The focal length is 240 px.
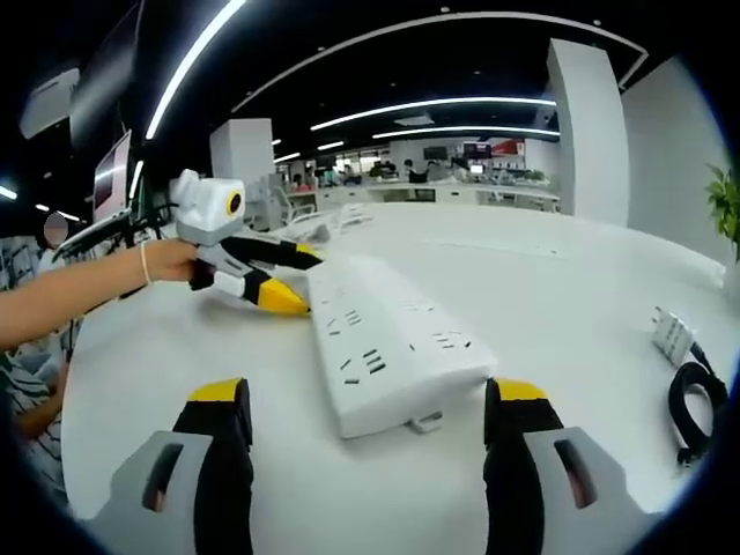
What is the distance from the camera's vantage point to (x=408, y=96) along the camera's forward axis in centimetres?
380.1

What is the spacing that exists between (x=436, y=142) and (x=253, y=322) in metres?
5.711

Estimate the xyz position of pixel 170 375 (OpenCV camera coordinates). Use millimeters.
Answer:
(-176, 88, 151)

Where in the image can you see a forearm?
[81, 295]

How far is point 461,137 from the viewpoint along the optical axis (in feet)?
14.788

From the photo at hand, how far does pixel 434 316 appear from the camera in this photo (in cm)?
16.5

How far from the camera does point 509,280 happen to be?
11.09 inches

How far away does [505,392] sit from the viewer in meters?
0.083

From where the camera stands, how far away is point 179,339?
203mm

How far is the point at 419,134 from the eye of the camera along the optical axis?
479.9 centimetres

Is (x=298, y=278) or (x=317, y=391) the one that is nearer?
(x=317, y=391)

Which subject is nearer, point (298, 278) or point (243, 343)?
point (243, 343)

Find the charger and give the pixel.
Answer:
(670, 334)

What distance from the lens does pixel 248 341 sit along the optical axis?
20.4 centimetres

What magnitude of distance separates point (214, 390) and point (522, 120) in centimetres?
591.8

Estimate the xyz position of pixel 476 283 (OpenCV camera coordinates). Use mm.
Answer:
(135, 9, 282)

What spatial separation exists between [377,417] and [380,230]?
0.497 meters

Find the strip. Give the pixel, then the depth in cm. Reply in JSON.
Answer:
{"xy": [387, 347], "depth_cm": 13.8}

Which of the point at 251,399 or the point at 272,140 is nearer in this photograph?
the point at 251,399

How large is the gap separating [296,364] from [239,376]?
0.048 m
